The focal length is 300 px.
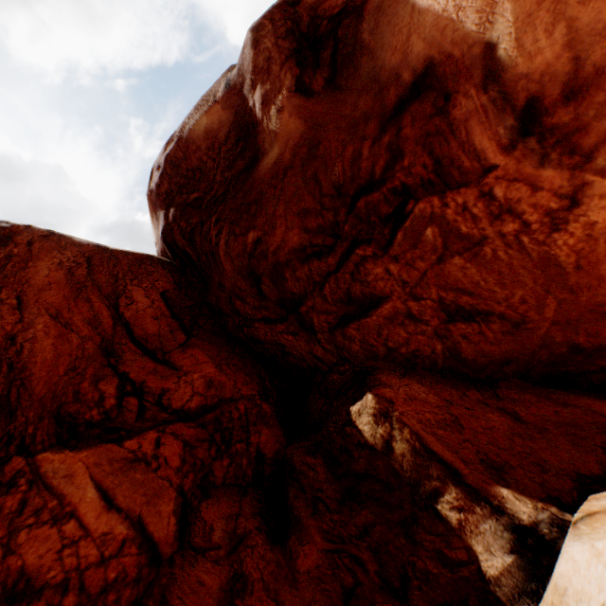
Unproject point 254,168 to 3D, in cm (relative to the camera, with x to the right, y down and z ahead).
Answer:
(-149, -412, 924)

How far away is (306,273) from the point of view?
8.19 metres

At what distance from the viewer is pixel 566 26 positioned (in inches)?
168

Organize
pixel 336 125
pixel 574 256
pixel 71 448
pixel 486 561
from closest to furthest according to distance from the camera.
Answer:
pixel 486 561 < pixel 574 256 < pixel 71 448 < pixel 336 125

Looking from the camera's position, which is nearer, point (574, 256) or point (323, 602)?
point (323, 602)

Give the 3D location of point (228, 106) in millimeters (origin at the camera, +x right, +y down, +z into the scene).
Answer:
(-2350, -6211, 9578)

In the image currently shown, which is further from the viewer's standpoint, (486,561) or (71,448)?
(71,448)

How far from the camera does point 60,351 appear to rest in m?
7.29

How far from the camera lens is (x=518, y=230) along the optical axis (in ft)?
17.5

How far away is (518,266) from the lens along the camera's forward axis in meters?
5.61

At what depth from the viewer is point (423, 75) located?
20.0 feet

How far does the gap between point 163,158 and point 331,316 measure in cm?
929

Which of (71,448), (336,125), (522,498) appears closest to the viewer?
(522,498)

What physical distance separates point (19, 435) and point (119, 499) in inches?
90.3

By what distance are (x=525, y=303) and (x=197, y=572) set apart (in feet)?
25.4

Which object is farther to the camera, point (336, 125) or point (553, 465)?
point (336, 125)

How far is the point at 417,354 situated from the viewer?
25.4 ft

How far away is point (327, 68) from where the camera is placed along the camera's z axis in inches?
288

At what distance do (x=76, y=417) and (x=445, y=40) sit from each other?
10332 mm

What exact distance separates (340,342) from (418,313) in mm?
2445

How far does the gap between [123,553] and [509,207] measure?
29.2 feet

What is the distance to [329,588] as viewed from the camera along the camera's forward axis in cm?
469

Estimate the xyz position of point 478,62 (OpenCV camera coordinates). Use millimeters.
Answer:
(3000, -4116, 5176)
